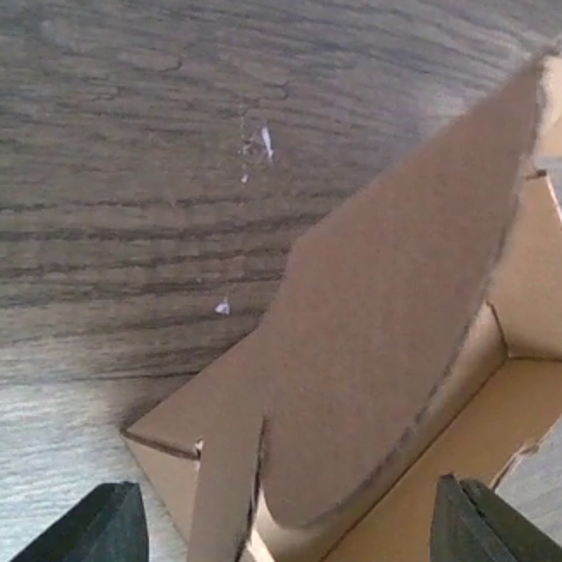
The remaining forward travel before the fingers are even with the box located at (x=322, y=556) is 109 millimetres.
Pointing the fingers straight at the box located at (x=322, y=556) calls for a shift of 13 millimetres to the right and 127 millimetres down.
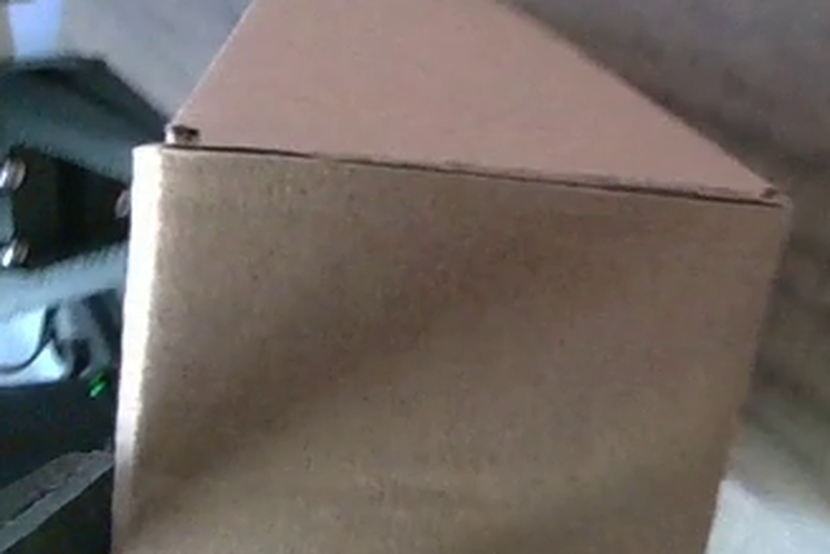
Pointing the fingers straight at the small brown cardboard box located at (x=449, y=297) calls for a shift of 8 millimetres to the left and 26 millimetres up.
